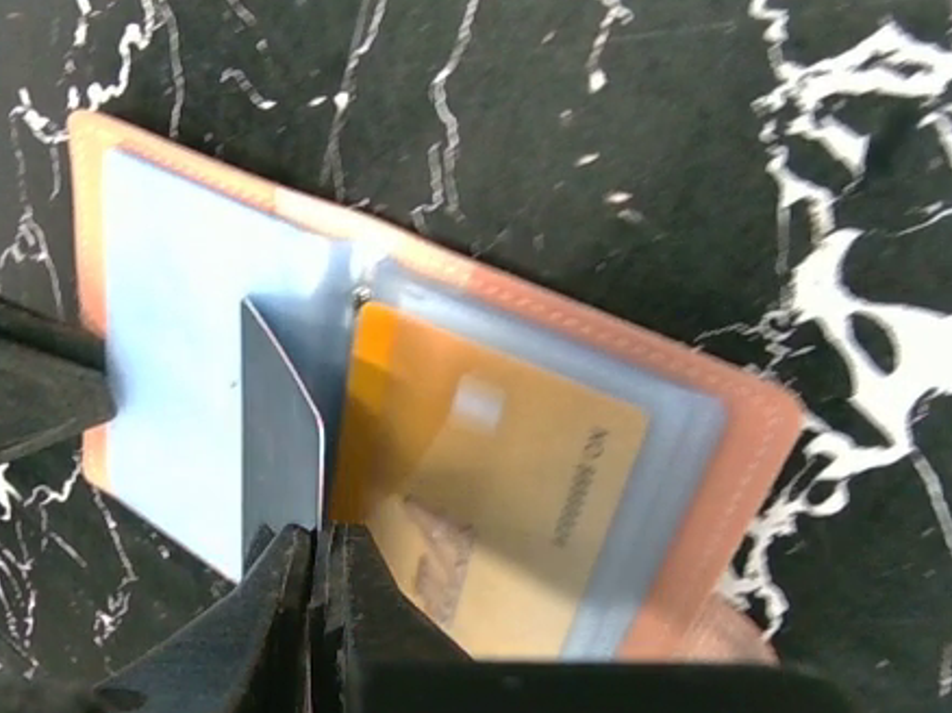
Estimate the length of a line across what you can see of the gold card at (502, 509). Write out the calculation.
Actual size: about 5.2 cm
Edges: (342, 446), (599, 548)
Size in pixels = sqrt((599 - 342)^2 + (548 - 446)^2) = 277 px
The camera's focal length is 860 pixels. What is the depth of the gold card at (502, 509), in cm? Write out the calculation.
Distance = focal length * actual size / size in pixels = 860 * 5.2 / 277 = 16.1 cm
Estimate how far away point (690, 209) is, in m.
0.129
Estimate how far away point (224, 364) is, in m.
0.184
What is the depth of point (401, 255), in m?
0.156
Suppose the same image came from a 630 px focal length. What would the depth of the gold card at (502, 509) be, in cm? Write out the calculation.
Distance = focal length * actual size / size in pixels = 630 * 5.2 / 277 = 11.8 cm
